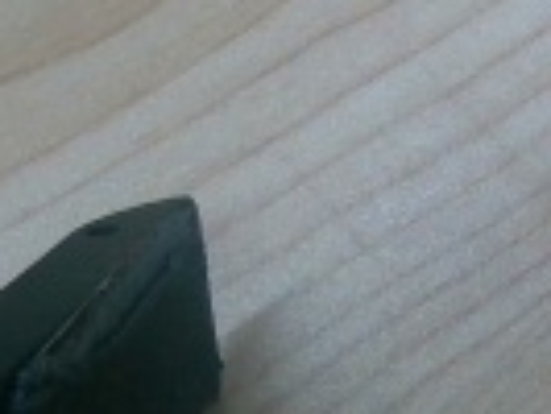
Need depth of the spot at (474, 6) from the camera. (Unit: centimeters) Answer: Looks like 12.7 cm.
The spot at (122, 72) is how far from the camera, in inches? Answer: About 5.3 in.
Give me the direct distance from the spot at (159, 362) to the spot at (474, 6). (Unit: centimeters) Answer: It comes to 7.0 cm.
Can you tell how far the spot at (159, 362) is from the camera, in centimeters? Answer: Around 8.5 cm.
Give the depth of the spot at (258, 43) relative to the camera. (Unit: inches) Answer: 5.2 in or so.
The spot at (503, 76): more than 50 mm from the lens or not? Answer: Yes.
